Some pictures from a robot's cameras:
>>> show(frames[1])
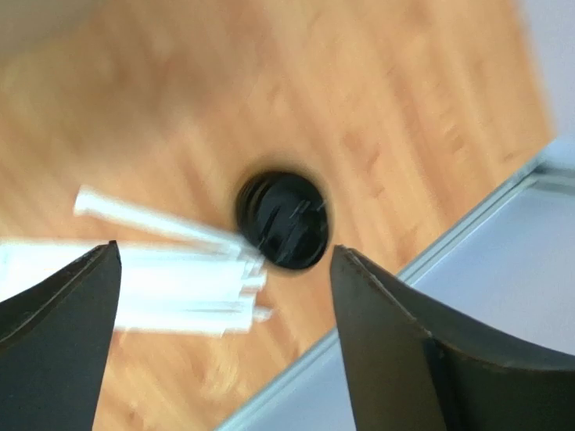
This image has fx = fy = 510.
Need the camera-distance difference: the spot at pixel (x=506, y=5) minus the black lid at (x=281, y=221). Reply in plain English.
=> It's 15.2cm farther away.
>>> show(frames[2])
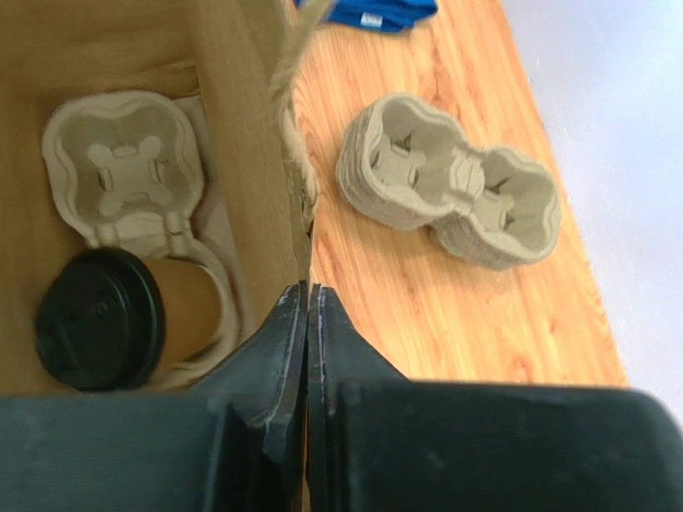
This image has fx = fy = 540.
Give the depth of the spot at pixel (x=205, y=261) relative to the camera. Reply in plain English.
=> 38.1cm.
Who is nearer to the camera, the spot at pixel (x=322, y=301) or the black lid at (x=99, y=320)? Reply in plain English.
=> That would be the spot at pixel (x=322, y=301).
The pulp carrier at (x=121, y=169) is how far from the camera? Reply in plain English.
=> Estimated at 37.1cm.
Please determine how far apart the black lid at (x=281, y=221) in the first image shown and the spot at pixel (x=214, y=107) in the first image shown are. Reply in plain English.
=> Around 12.3cm.
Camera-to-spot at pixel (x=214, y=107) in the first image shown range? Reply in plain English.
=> The spot at pixel (x=214, y=107) in the first image shown sits about 46.3cm away.
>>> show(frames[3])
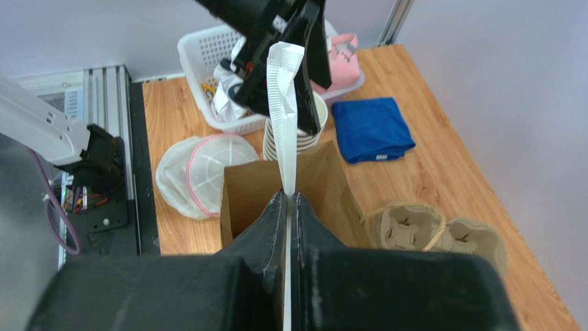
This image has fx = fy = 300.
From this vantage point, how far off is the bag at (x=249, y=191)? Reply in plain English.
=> Roughly 36.4cm.
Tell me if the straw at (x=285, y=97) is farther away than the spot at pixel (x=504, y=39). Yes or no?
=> no
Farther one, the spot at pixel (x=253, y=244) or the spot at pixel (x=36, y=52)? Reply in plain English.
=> The spot at pixel (x=36, y=52) is farther.
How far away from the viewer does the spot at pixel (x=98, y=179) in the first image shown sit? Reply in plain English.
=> Roughly 42.2cm from the viewpoint.
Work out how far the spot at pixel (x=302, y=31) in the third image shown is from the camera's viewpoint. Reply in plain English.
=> It's 21.6cm away.
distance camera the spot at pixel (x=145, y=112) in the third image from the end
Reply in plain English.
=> Estimated at 43.1cm.
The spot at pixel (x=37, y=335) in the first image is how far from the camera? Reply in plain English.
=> Roughly 8.3cm.
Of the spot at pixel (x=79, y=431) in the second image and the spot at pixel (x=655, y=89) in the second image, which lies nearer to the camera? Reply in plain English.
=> The spot at pixel (x=79, y=431) in the second image is in front.
